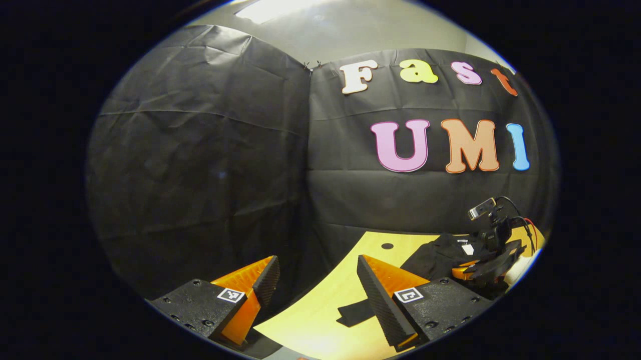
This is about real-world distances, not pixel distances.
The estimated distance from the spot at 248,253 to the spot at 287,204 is 35 centimeters.
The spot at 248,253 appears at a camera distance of 52 centimeters.
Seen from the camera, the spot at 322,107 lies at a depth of 99 centimeters.
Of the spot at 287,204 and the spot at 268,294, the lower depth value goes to the spot at 268,294.
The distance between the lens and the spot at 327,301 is 30 centimeters.
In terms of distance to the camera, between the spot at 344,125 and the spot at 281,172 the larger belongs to the spot at 344,125.
